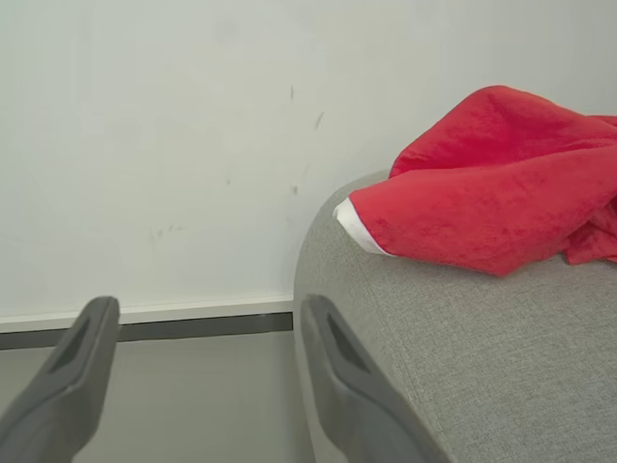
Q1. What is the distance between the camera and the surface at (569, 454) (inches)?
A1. Approximately 8 in.

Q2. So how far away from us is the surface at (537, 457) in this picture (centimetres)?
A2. Approximately 22 cm.

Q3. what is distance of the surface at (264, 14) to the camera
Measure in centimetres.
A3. Approximately 55 cm.

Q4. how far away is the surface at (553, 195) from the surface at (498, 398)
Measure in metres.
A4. Approximately 0.12 m.

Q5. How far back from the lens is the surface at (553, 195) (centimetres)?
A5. Approximately 29 cm.

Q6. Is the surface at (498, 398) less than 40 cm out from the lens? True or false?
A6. True.

